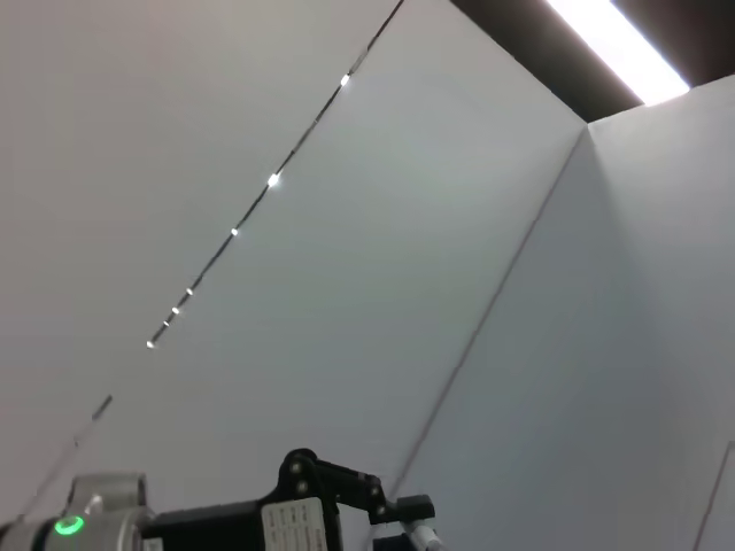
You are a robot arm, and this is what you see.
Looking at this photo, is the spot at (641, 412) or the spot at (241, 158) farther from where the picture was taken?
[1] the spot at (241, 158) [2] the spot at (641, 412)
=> 1
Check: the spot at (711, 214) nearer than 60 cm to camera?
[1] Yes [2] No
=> 2
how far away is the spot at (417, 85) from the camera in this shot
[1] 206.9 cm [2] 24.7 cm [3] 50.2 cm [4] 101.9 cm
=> 4
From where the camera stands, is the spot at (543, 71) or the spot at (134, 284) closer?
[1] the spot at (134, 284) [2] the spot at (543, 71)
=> 1
